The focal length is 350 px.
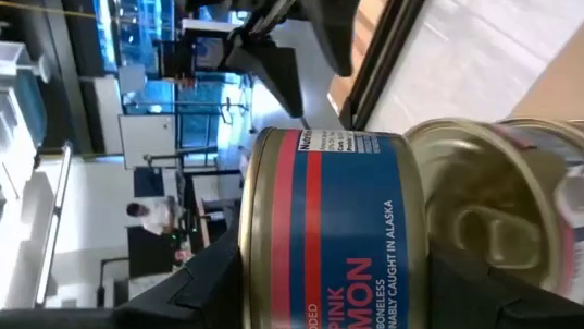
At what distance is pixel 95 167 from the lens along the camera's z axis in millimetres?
4902

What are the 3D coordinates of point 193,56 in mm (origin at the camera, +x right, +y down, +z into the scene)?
(-1178, -1283, 4225)

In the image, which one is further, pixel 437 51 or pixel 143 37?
pixel 143 37

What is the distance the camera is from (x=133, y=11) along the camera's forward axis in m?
4.41

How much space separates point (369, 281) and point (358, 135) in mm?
41

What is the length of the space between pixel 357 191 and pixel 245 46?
0.24m

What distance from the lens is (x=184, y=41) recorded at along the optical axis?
4138 millimetres

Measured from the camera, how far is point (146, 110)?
5.16m

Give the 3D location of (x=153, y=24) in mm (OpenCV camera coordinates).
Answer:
(-1758, -1774, 4519)

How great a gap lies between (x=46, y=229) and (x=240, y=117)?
2808 millimetres

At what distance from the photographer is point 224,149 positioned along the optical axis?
5.74 meters

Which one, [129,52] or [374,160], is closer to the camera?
[374,160]

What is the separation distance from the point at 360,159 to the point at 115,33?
17.108ft

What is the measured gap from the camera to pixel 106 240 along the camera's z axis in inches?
168.83

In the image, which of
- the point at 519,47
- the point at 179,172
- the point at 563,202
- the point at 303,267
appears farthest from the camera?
the point at 179,172

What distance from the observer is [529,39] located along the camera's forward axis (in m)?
0.42

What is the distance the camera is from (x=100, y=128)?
5.07 m

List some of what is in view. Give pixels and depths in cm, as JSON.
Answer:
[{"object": "pink salmon can", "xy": [325, 253], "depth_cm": 7.6}]
